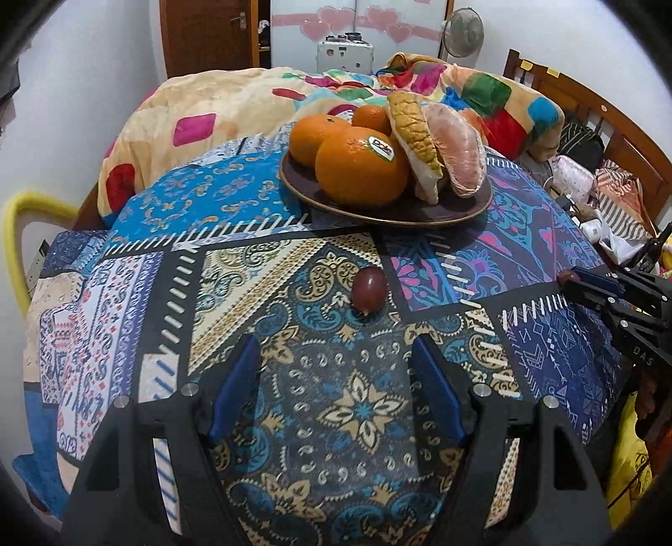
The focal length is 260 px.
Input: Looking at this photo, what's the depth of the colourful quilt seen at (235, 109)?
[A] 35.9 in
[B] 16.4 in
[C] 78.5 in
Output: B
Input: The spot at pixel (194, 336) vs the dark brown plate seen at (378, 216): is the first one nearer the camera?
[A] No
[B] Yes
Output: B
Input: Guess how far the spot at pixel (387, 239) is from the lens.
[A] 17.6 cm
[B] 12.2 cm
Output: A
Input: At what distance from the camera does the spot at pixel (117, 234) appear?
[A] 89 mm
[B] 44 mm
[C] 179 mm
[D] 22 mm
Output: C
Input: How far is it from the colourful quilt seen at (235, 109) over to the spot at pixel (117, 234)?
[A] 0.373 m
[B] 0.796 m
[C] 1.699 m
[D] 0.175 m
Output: A
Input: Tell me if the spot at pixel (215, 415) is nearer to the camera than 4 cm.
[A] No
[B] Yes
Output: A
